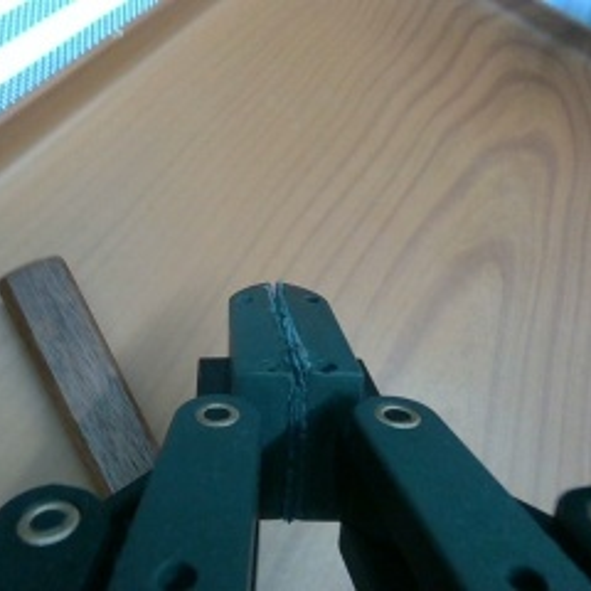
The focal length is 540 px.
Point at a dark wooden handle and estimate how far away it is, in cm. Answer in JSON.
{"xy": [75, 363], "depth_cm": 11.9}
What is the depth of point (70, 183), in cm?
15.1
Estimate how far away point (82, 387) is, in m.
0.117
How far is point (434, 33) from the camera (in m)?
0.245
